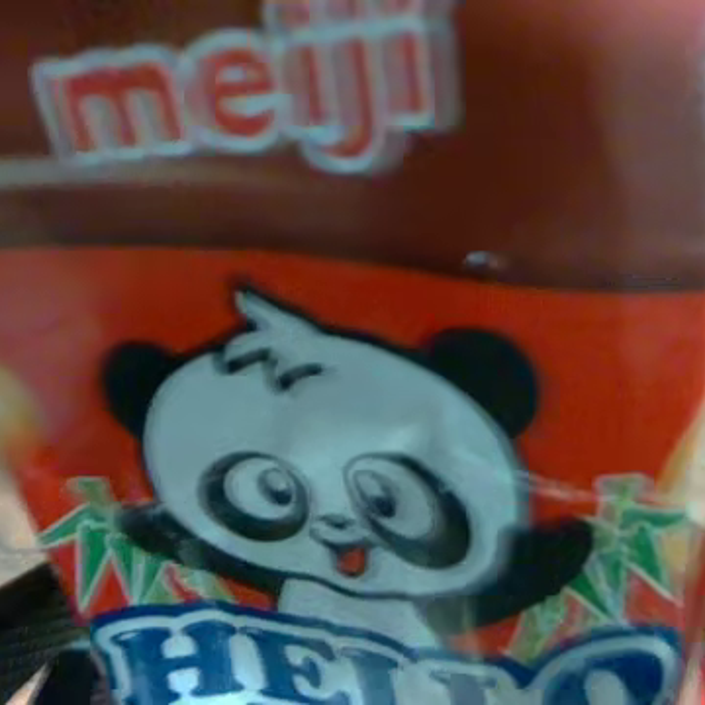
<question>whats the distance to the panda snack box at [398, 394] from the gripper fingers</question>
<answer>62mm</answer>
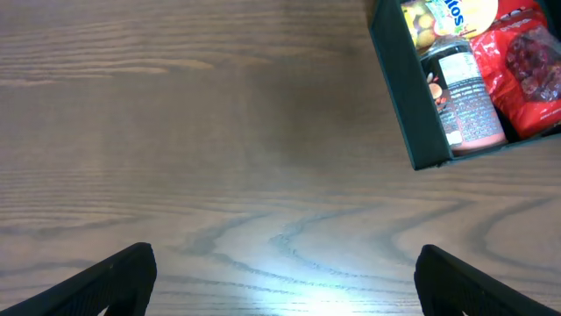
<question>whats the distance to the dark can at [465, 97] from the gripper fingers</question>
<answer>239mm</answer>
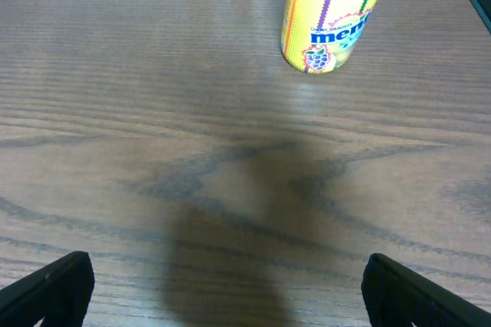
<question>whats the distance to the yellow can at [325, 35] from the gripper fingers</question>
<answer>170mm</answer>
